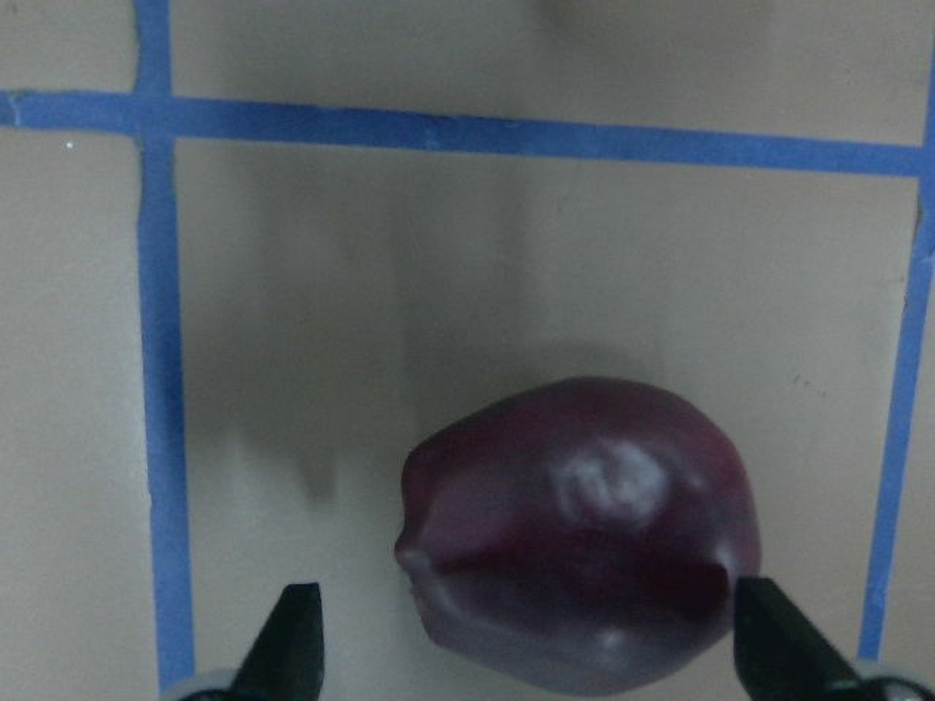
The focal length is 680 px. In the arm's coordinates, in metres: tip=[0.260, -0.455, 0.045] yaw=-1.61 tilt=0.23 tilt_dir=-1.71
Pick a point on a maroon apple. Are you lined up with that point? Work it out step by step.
Maroon apple: pixel (579, 536)
Spot straight below the gripper: (524, 596)
Gap right in the picture ≈ 0.012 m
Gap up in the picture ≈ 0.015 m
Picture right, in the arm's axes = (cos(yaw), sin(yaw)) = (cos(-1.61), sin(-1.61)) = (-0.039, -0.999)
Picture up, in the arm's axes = (-sin(yaw), cos(yaw)) = (0.999, -0.039)
Move = gap right × picture right + gap up × picture up = 0.012 × (-0.039, -0.999) + 0.015 × (0.999, -0.039) = (0.015, -0.013) m
Goal = tip + move = (0.260, -0.455) + (0.015, -0.013) = (0.275, -0.468) m
Length of the move = √(0.015² + (-0.013)²) = 0.01985 m
Lined up (within 0.02 m)? 0.01985 < 0.02, so yes
